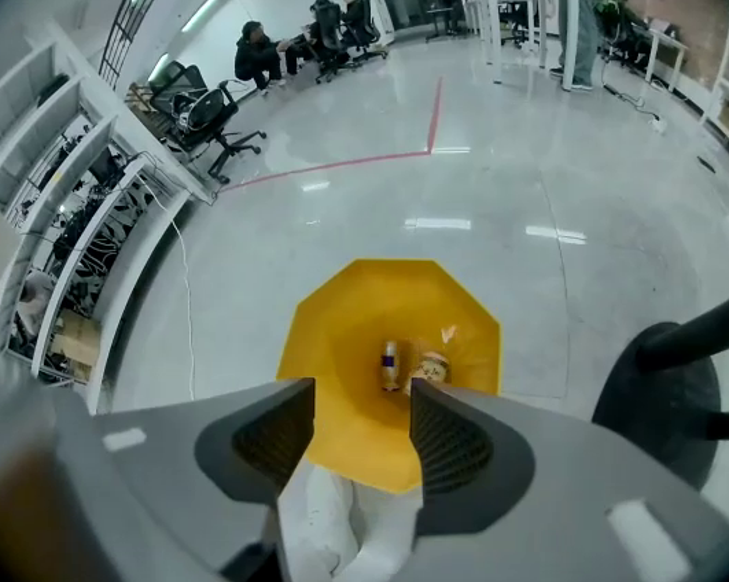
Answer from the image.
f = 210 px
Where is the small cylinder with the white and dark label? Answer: It is inside the yellow container, next to a round jar-like item.
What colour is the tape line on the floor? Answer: Red
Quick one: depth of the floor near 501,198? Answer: approximately 52.4 cm
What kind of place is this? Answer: An indoor workspace or lab
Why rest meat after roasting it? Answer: Resting lets the juices settle back through the meat, so it stays moist when cut.
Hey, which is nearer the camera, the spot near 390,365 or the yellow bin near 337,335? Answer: the yellow bin
